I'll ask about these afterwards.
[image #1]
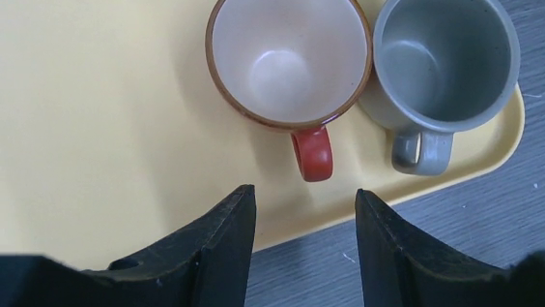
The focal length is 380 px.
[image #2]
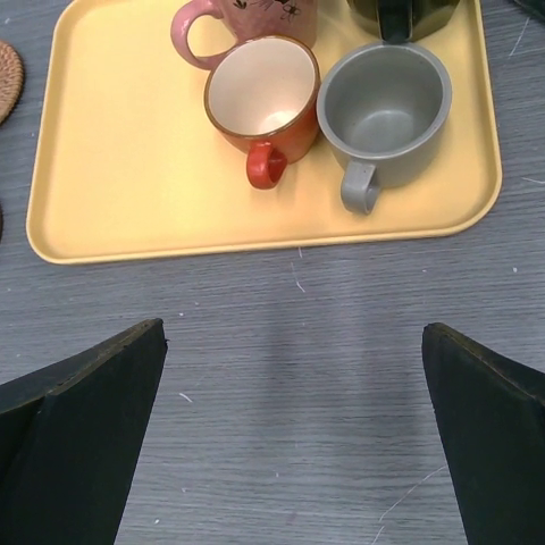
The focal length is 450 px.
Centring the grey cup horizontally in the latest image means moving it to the left.
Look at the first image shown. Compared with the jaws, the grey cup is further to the right in the image.
